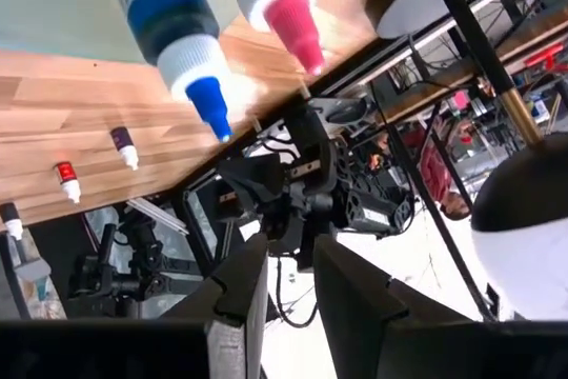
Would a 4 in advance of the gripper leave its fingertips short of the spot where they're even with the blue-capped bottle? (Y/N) N
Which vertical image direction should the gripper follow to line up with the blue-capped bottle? up
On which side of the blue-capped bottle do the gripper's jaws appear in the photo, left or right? right
